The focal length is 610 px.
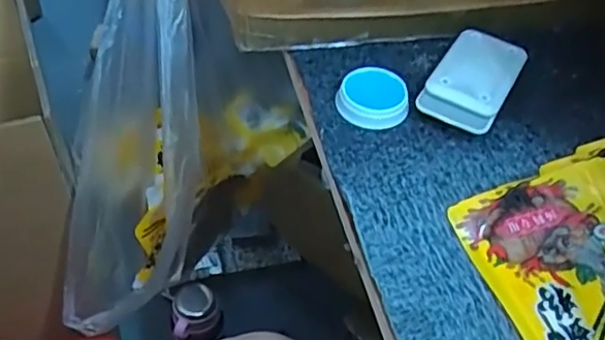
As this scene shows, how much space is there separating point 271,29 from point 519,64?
0.225 m

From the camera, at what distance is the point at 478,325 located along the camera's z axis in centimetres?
40.5

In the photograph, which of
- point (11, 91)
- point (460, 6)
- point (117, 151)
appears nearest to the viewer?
point (460, 6)

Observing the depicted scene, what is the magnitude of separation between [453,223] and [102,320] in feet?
1.640

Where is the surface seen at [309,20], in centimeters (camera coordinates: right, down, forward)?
(0.6, -13.3, 54.6)

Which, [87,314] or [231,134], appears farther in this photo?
[231,134]

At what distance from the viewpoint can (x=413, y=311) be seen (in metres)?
0.407

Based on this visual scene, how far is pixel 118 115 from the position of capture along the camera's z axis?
0.815 metres

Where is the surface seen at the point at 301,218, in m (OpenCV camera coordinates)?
(-0.001, 0.092, 1.169)

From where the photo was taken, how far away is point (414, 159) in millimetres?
493

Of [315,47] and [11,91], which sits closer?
[315,47]

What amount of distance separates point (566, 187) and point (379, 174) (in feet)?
0.464

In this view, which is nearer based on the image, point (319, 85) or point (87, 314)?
point (319, 85)

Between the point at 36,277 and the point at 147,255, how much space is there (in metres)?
0.145

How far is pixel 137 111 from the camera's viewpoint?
0.833 m

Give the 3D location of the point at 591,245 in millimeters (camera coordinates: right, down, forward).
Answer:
(209, 55, 443)

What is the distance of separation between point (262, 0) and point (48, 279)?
0.521 meters

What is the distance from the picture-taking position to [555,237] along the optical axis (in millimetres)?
447

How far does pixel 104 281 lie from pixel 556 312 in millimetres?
565

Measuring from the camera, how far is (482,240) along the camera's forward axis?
1.461 ft

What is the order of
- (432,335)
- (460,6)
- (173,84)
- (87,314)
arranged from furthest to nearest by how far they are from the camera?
1. (87,314)
2. (173,84)
3. (460,6)
4. (432,335)

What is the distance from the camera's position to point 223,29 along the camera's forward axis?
0.821 metres

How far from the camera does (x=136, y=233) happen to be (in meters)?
0.830
